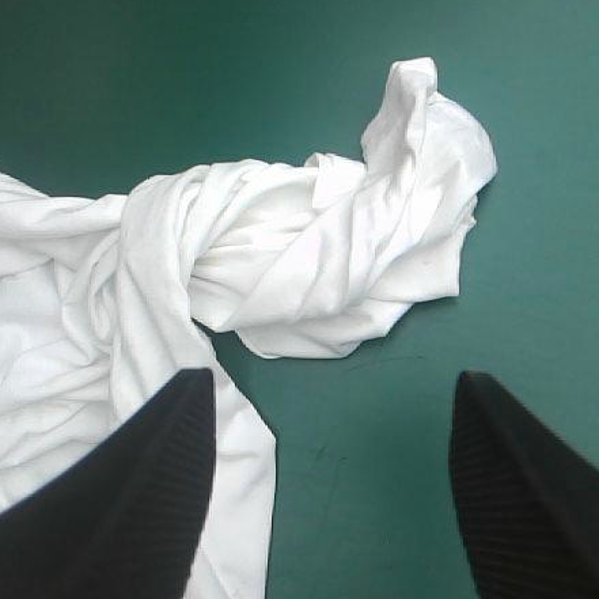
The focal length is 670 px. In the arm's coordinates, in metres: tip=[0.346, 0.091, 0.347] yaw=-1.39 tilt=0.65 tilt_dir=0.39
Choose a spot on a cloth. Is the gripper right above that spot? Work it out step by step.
Cloth: pixel (57, 306)
Going straight down, the gripper lands at: (396, 425)
Error right in the picture ~ -0.160 m
Error up in the picture ~ 0.053 m
Picture right, in the arm's axes = (cos(yaw), sin(yaw)) = (cos(-1.39), sin(-1.39)) = (0.180, -0.984)
Picture up, in the arm's axes = (-sin(yaw), cos(yaw)) = (0.984, 0.180)
Move = error right * picture right + error up * picture up = -0.160 * (0.180, -0.984) + 0.053 * (0.984, 0.180) = (0.023, 0.167) m
New position = tip + move = (0.346, 0.091) + (0.023, 0.167) = (0.369, 0.258) m
Length of the move = sqrt(0.023**2 + 0.167**2) = 0.169 m
Lined up (within 0.02 m)? 0.169 >= 0.02, so no
